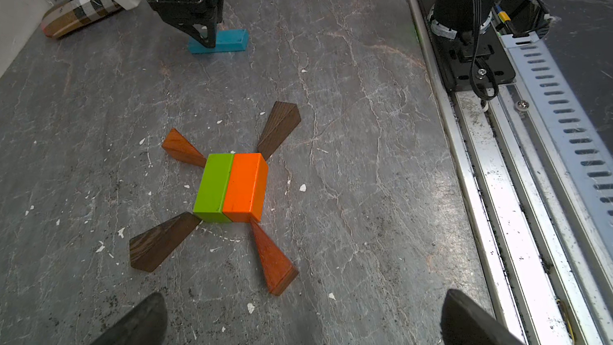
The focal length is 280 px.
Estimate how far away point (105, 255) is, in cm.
28.9
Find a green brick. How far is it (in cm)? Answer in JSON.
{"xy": [209, 201], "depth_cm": 26.6}
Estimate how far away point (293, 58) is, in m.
0.38
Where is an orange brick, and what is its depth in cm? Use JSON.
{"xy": [245, 194], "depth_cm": 26.3}
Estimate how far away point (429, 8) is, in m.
0.37
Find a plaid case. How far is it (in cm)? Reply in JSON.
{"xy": [86, 7], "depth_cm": 50.0}
